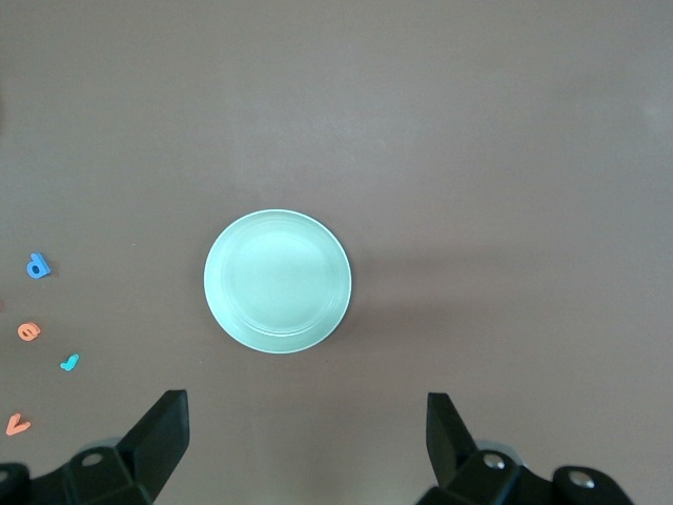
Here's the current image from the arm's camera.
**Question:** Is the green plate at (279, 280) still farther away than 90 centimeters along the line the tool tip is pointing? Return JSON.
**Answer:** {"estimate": false}

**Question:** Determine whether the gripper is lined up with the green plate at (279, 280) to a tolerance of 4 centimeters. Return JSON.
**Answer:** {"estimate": false}

